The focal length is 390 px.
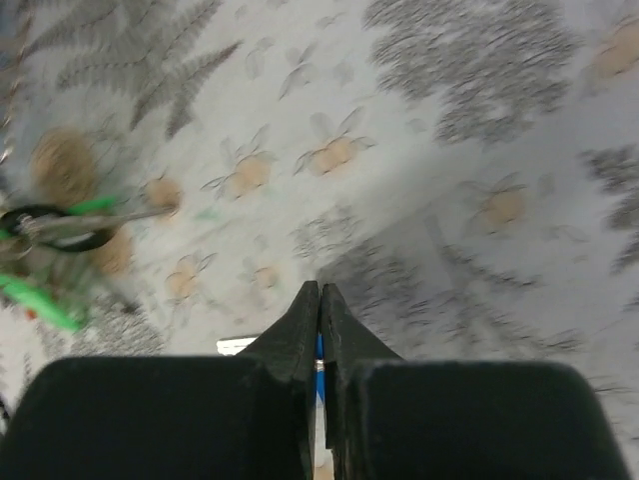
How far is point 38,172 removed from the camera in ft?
0.607

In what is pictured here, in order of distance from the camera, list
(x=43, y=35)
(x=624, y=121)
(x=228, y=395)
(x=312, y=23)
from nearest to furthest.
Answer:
(x=228, y=395)
(x=624, y=121)
(x=312, y=23)
(x=43, y=35)

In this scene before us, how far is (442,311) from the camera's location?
141mm

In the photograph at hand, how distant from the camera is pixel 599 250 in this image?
12.5 centimetres

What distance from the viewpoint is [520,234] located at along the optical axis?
0.130m

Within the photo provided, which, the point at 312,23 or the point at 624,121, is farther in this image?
the point at 312,23

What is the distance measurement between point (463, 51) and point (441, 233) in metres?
0.061

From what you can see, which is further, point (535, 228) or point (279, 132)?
point (279, 132)

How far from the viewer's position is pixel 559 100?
0.122 meters

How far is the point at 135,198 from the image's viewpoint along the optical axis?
0.563ft

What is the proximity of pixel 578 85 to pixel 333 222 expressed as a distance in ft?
0.297

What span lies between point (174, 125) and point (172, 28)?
0.125 ft

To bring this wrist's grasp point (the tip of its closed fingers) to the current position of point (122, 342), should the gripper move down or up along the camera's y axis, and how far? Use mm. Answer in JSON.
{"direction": "down", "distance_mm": 28}

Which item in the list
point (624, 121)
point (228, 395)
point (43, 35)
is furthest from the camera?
point (43, 35)

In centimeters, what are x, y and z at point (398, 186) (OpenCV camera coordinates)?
(2.7, -2.1, 14.0)

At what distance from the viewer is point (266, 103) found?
149mm

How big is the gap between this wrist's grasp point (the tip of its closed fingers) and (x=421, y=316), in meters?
0.038

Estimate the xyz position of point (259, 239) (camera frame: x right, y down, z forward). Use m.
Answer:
(-0.026, -0.002, 0.157)

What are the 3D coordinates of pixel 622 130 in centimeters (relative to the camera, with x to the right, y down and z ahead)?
(9.2, -3.5, 11.9)

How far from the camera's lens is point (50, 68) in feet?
0.577

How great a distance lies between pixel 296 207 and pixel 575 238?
0.097m

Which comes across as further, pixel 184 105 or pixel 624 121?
pixel 184 105

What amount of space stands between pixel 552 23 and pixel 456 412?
13.5 centimetres

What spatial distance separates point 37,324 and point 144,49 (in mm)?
146

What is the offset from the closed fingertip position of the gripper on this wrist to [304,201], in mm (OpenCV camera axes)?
(-7, -35, 1)

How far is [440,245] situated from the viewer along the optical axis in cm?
13.8

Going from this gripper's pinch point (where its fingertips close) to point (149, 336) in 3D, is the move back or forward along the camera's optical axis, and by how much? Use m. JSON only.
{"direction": "forward", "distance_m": 0.030}
